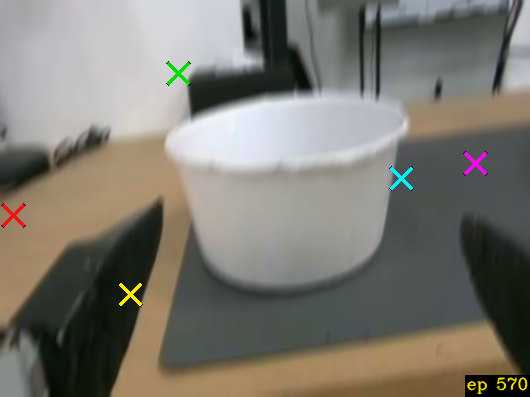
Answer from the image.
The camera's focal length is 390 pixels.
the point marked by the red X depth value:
553 mm
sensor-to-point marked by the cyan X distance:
504 mm
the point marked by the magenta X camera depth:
520 mm
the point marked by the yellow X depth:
105 mm
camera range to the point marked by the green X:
842 mm
